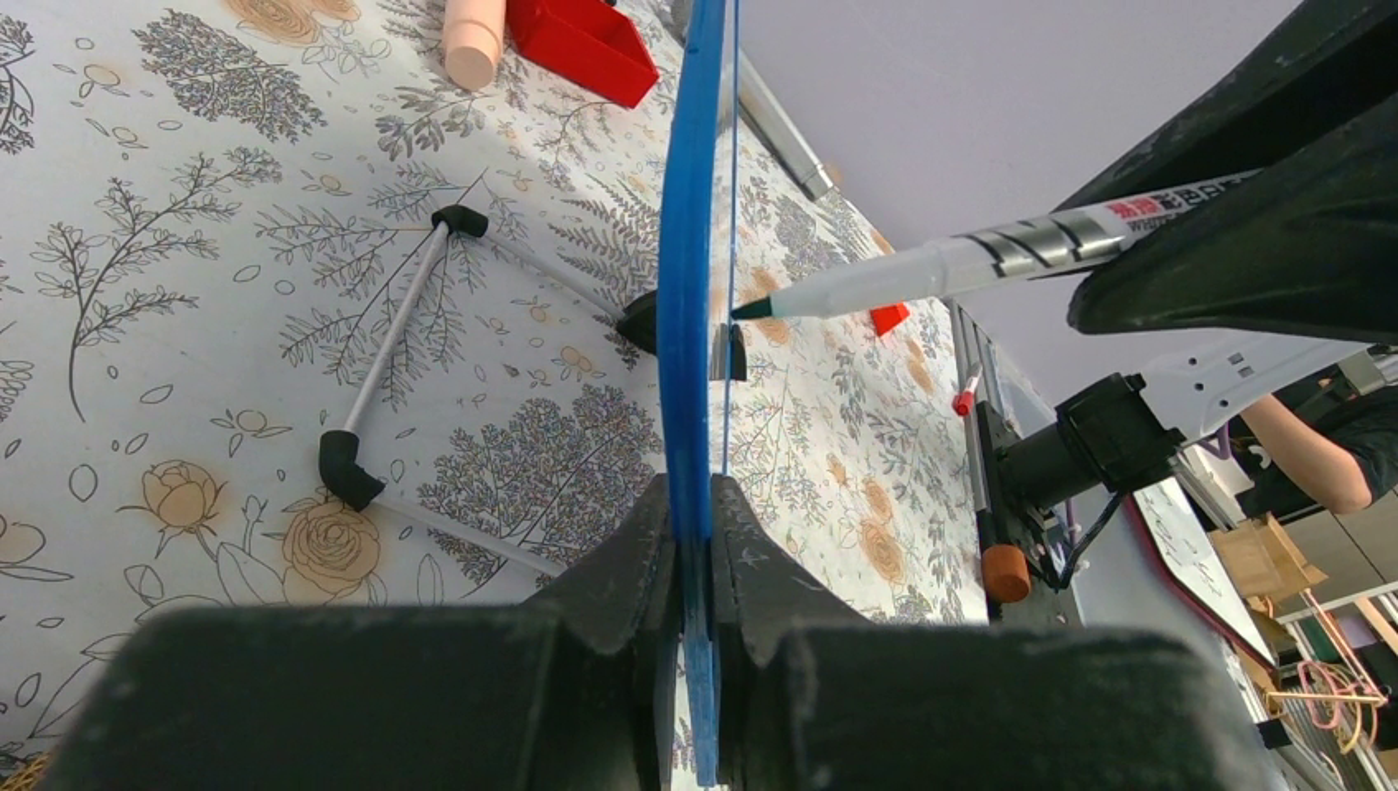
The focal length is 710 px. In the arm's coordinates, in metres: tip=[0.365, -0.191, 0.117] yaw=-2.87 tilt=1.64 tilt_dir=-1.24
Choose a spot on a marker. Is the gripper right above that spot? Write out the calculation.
Marker: at (1070, 239)
Going straight down, the gripper lands at: (692, 492)
Gap right in the picture ≈ 0.013 m
Gap up in the picture ≈ 0.011 m
Picture right, in the arm's axes = (cos(yaw), sin(yaw)) = (cos(-2.87), sin(-2.87)) = (-0.963, -0.268)
Picture up, in the arm's axes = (-sin(yaw), cos(yaw)) = (0.268, -0.963)
Move = gap right * picture right + gap up * picture up = 0.013 * (-0.963, -0.268) + 0.011 * (0.268, -0.963) = (-0.010, -0.014) m
Target = tip + move = (0.365, -0.191) + (-0.010, -0.014) = (0.355, -0.205) m
Length of the move = sqrt((-0.010)^2 + (-0.014)^2) = 0.017 m
Lined up (within 0.02 m)? 0.017 < 0.02, so yes
